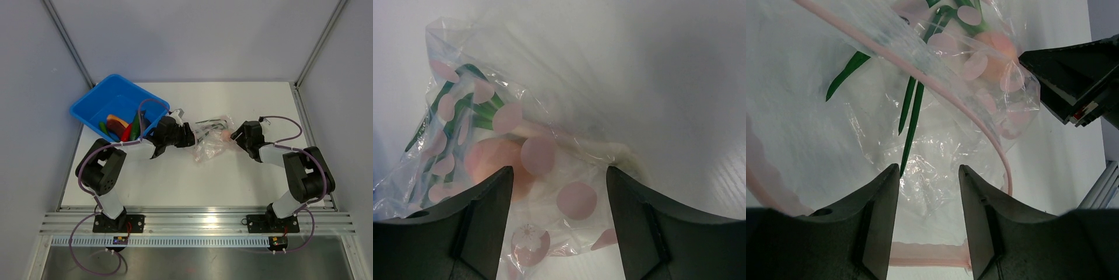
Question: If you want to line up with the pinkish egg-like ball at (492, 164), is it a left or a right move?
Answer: left

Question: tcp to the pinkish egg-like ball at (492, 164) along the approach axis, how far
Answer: 1.3 centimetres

